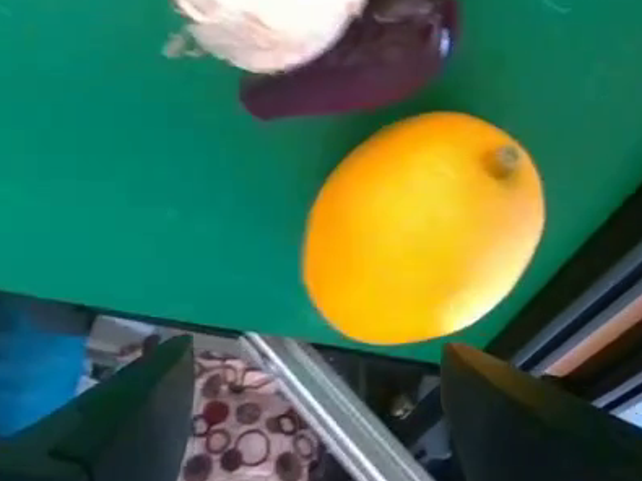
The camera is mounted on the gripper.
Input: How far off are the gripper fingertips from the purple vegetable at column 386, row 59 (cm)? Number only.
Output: 6.4
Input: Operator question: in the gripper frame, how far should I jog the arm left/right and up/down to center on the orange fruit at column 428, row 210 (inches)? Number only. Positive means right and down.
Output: 1.0, -1.0
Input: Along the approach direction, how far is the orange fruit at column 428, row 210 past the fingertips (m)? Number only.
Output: 0.023
